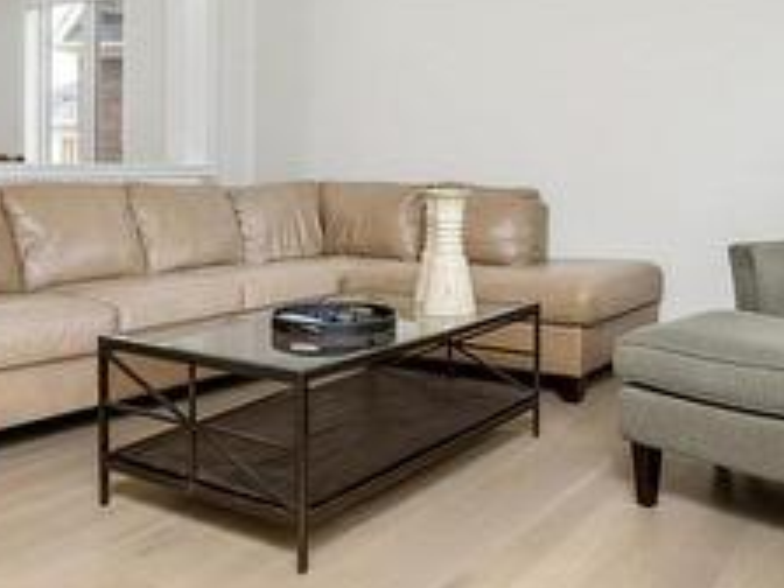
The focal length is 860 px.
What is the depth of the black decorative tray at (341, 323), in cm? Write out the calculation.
Edges: (269, 325), (397, 325)
True span ~ 32.1 cm
Apparent span = 397 - 269 = 128 px
Depth = focal length * true span / apparent span = 860 * 32.1 / 128 = 215.7 cm
